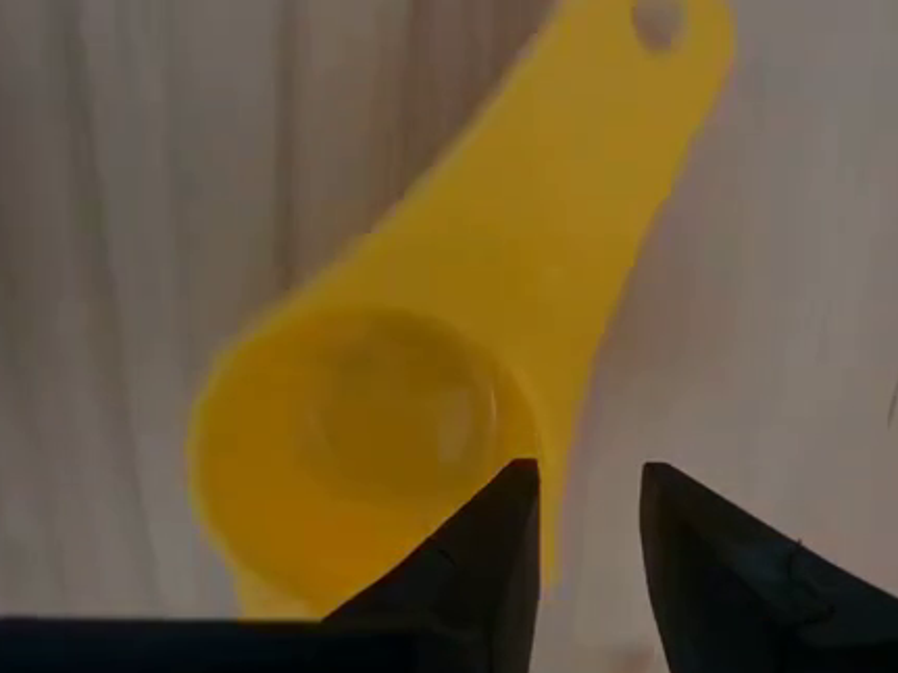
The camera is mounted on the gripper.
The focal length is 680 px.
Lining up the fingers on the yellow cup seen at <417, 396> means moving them 4 centimetres left and 0 centimetres up.
